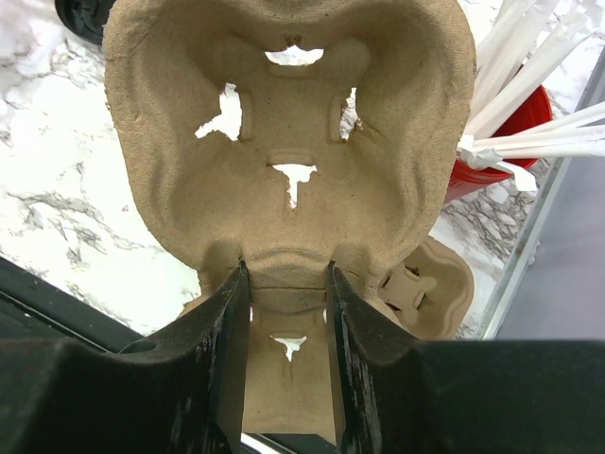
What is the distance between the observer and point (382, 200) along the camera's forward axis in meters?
0.136

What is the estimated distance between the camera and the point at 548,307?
15.95 inches

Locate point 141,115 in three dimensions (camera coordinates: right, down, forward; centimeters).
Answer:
(-4.7, -3.2, 10.6)

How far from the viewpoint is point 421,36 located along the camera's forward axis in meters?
0.100

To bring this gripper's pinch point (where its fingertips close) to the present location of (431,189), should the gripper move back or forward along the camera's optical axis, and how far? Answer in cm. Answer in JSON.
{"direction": "back", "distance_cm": 3.2}

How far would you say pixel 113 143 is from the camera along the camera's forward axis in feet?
1.373

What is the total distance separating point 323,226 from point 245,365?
5.8 centimetres

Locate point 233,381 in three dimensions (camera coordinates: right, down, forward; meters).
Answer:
(-0.021, 0.044, 0.108)

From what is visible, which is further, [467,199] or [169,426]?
[467,199]

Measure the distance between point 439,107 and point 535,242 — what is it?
0.434 metres

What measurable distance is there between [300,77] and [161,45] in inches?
1.98

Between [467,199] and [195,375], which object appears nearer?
[195,375]

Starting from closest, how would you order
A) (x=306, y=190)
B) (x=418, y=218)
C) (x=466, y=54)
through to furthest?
(x=466, y=54) → (x=418, y=218) → (x=306, y=190)

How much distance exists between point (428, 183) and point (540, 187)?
1.395 ft

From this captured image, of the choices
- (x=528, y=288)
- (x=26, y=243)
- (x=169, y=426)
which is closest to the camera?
(x=169, y=426)

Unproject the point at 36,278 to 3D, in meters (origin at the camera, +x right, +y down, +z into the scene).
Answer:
(-0.290, 0.053, 0.396)

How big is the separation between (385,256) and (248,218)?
0.054 m

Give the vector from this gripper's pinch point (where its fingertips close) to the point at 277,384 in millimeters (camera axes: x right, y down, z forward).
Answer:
(-8, 58, 36)

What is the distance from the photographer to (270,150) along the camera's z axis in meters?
0.148

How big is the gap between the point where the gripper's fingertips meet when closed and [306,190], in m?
0.036

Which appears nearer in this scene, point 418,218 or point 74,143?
point 418,218

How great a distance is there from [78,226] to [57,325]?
10.8 centimetres

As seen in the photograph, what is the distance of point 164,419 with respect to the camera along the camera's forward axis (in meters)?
0.058

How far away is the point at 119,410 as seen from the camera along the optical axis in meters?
0.049

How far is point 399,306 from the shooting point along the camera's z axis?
38.6cm

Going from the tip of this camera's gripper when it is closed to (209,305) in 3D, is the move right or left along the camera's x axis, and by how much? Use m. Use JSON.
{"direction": "left", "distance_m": 0.021}

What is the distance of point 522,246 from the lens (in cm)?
44.8
